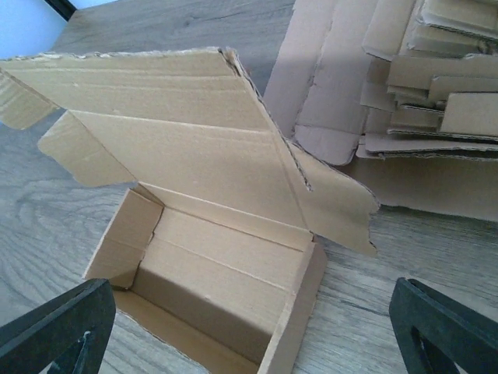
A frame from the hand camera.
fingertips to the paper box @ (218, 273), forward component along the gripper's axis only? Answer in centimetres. Roughly 13.8 cm ahead of the tips.
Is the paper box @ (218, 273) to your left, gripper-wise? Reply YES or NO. YES
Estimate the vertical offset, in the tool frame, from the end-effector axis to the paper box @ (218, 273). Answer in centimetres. Move the gripper 11.1 cm down.
